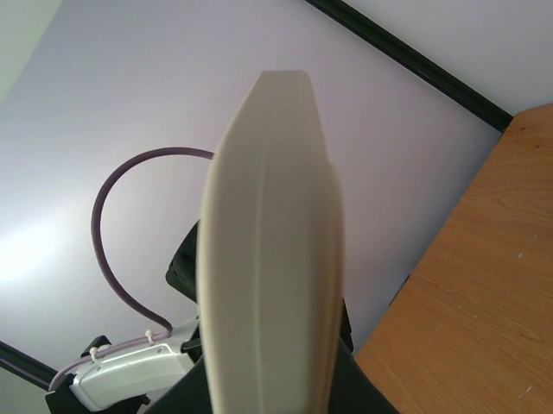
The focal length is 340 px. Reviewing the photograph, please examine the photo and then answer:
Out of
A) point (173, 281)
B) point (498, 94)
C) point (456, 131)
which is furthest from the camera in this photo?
point (456, 131)

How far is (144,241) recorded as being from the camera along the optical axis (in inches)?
28.51

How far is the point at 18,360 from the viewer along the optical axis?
2.339 feet

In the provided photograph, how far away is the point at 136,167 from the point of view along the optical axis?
70.7 centimetres

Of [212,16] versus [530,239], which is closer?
[530,239]

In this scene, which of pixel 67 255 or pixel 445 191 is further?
pixel 445 191

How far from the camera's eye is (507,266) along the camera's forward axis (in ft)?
1.59

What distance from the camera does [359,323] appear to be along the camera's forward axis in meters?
0.78

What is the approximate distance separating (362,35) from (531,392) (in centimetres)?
67.2

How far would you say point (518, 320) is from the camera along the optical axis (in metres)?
0.42

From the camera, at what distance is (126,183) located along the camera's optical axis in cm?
70.8

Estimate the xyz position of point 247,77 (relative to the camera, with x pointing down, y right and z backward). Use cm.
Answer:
(-27.1, -6.0, -71.3)

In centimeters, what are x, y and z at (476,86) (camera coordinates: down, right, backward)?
(-25.2, 42.4, -70.9)

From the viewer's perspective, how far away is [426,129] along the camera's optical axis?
0.76 meters

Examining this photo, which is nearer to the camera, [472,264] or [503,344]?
[503,344]

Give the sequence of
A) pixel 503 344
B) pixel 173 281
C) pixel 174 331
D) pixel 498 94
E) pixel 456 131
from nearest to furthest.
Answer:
1. pixel 173 281
2. pixel 174 331
3. pixel 503 344
4. pixel 498 94
5. pixel 456 131

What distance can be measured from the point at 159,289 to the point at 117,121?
36.9 centimetres

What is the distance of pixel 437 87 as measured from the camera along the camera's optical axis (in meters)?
0.74

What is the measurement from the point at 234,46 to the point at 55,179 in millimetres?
465

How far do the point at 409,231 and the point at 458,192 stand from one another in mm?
142

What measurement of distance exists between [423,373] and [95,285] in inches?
25.93

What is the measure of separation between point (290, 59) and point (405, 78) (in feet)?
0.85

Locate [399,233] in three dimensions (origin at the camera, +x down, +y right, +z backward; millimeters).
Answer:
(64, 282, -773)
